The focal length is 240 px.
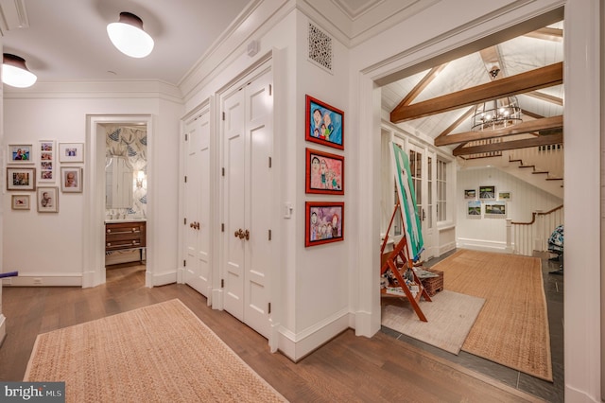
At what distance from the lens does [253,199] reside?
7.84 feet

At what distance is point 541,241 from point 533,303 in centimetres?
495

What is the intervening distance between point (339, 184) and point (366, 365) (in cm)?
150

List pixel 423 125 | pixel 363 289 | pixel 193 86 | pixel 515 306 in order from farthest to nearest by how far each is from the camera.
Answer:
1. pixel 423 125
2. pixel 193 86
3. pixel 515 306
4. pixel 363 289

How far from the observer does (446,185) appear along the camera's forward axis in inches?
273

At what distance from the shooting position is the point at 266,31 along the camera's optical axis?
2262mm

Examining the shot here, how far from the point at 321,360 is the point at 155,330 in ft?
5.39

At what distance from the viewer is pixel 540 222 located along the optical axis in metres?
6.60

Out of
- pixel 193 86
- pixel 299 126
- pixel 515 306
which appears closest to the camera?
pixel 299 126

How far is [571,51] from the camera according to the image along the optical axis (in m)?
1.41

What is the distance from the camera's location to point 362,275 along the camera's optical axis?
7.80 feet

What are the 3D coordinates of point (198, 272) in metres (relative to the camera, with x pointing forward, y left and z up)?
(3.47, 1.48, -1.01)

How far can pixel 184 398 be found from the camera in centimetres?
156

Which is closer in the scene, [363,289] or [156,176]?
[363,289]

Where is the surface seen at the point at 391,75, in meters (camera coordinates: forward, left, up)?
(2.23, -0.81, 1.15)

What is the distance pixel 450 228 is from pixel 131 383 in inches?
283

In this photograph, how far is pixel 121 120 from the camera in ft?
12.3

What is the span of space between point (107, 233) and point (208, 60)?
358cm

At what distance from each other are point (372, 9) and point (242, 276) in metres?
2.84

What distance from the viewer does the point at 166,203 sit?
3824 millimetres

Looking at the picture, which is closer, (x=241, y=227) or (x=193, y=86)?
(x=241, y=227)

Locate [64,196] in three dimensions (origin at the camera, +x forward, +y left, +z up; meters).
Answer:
(3.68, 3.57, 0.08)

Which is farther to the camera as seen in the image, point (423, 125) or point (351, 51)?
point (423, 125)
